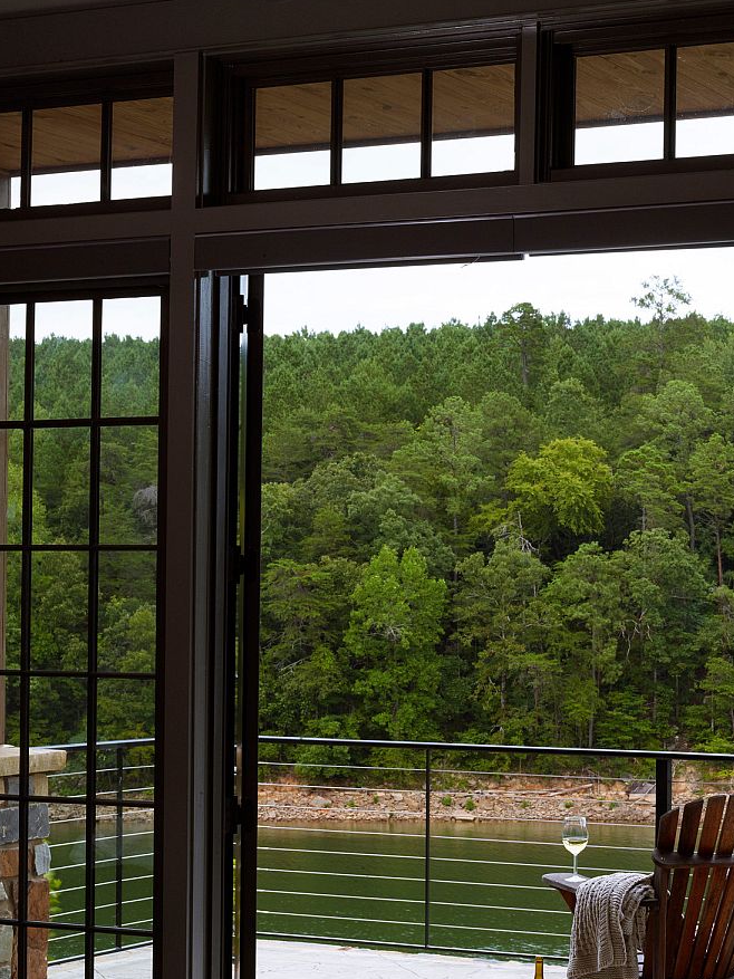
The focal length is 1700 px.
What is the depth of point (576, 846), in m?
6.180
